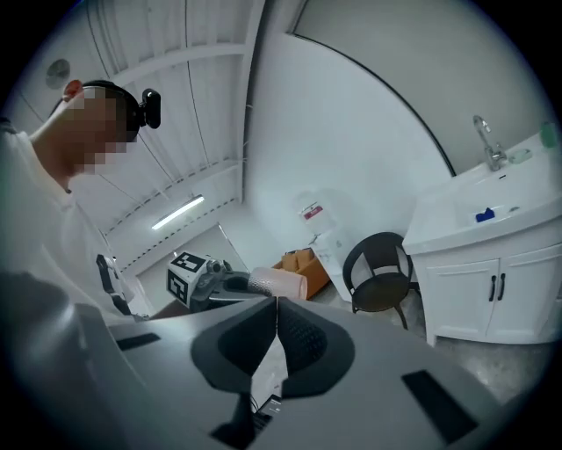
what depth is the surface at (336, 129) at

2.7 ft.

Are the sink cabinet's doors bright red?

No, the cabinet doors are white.

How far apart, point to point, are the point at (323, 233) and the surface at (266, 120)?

5.0 ft.

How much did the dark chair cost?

I can't tell the chair's price from the photo.

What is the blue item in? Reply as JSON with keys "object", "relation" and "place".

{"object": "blue item", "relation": "in", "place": "sink"}

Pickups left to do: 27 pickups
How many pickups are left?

There are 27 pickups left to do.

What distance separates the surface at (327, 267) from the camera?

4.6 ft.

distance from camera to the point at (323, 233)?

4.2 ft.

